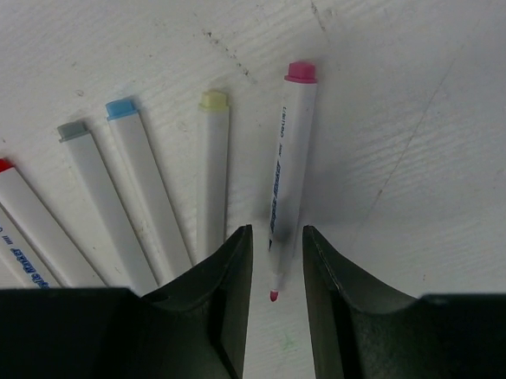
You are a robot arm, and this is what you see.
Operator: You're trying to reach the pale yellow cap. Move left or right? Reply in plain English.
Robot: Left for the pale yellow cap.
